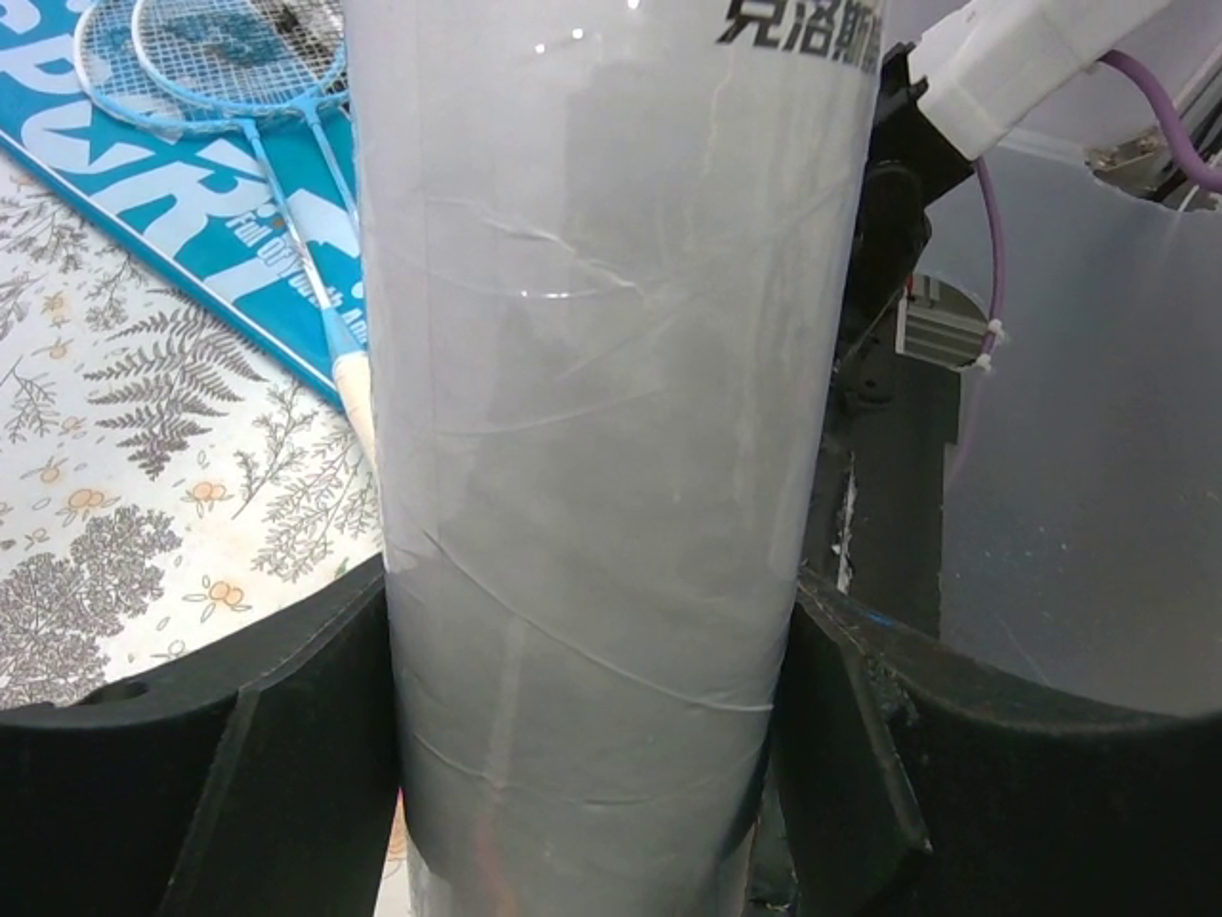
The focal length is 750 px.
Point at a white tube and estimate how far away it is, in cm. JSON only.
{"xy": [608, 191], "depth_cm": 7.0}
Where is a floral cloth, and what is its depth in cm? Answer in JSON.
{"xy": [188, 491], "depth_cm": 39.2}
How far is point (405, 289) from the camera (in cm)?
8.4
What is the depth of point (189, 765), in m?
0.061
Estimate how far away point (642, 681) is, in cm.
8.9
